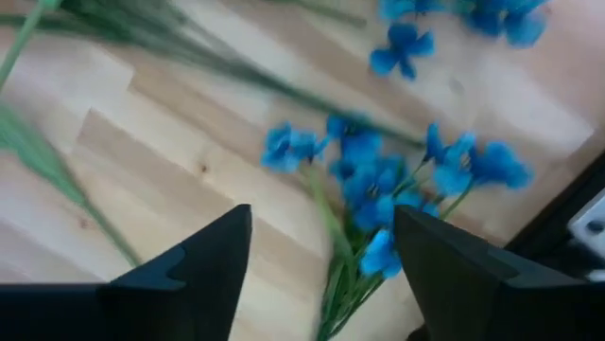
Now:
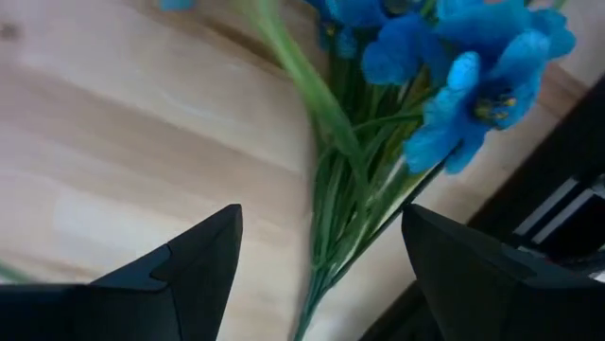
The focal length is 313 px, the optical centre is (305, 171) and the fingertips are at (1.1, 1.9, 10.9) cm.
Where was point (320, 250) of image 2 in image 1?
[327, 311]
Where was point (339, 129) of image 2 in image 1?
[343, 244]
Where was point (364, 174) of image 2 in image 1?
[353, 272]
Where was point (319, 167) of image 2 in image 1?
[331, 260]
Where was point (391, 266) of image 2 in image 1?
[389, 326]
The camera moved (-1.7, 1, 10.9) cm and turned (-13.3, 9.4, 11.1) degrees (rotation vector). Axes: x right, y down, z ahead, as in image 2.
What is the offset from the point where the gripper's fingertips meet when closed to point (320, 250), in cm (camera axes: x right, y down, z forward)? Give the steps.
In image 1: (327, 311)
Lens distortion: small
With the camera's turn undone = (327, 311) rotated by (13.3, -9.4, -11.1) degrees = (294, 229)
Parallax in x = 294 − 320 = -26 px
Pixels from centre = 294 − 305 = -11 px
Depth = (focal length × move right − pixels from centre × move ahead) / parallax = (313 × (-1.7) − (-11) × 10.9) / (-26) = (-532.1 − (-119.9)) / (-26) = -412.2 / (-26) = 15.9 cm
Right of the camera = (x − centre x) × depth / focal length = (320 − 305) × 15.9 / 313 = 0.8 cm
Down from the camera = (y − centre y) × depth / focal length = (250 − 171) × 15.9 / 313 = 4.0 cm
Offset = (right, down, depth) − fingertips = (0.8, 4.0, 15.9) − (1.1, 1.9, 10.9) = (-0.3, 2.1, 5.0) cm
Would the fingertips close on that exact spot? no
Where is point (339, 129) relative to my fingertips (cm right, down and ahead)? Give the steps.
In image 1: (343, 244)
Lens distortion: small
With the camera's turn undone = (343, 244) rotated by (13.3, -9.4, -11.1) degrees = (297, 167)
Parallax in x = 297 − 339 = -42 px
Pixels from centre = 297 − 305 = -8 px
Depth = (focal length × move right − pixels from centre × move ahead) / parallax = (313 × (-1.7) − (-8) × 10.9) / (-42) = (-532.1 − (-87.2)) / (-42) = -444.9 / (-42) = 10.6 cm
Right of the camera = (x − centre x) × depth / focal length = (339 − 305) × 10.6 / 313 = 1.2 cm
Down from the camera = (y − centre y) × depth / focal length = (129 − 171) × 10.6 / 313 = -1.4 cm
Offset = (right, down, depth) − fingertips = (1.2, -1.4, 10.6) − (1.1, 1.9, 10.9) = (0.1, -3.3, -0.3) cm
Would the fingertips close on that exact spot? no
